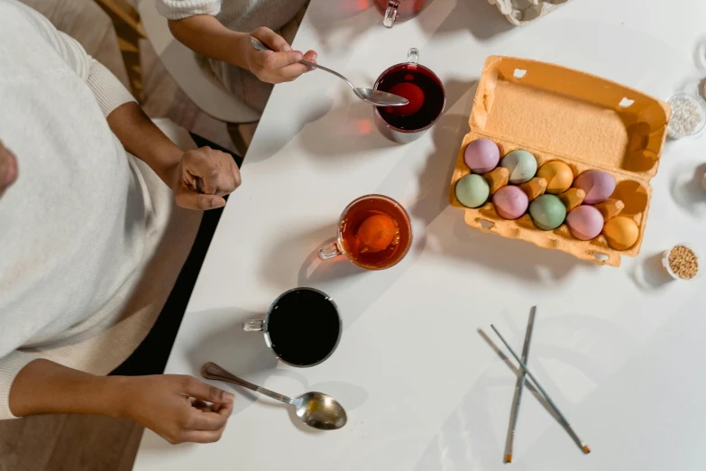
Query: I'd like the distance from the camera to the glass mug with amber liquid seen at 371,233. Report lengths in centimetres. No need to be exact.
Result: ~64 cm
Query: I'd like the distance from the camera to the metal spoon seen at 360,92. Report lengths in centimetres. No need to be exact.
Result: ~64 cm
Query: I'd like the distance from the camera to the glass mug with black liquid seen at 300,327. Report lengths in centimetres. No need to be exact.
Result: ~62 cm
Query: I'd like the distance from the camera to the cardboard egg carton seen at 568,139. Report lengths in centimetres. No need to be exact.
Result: ~67 cm
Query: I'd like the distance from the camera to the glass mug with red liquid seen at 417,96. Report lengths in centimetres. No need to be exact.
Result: ~65 cm
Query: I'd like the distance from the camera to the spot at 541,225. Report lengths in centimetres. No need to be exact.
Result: ~62 cm
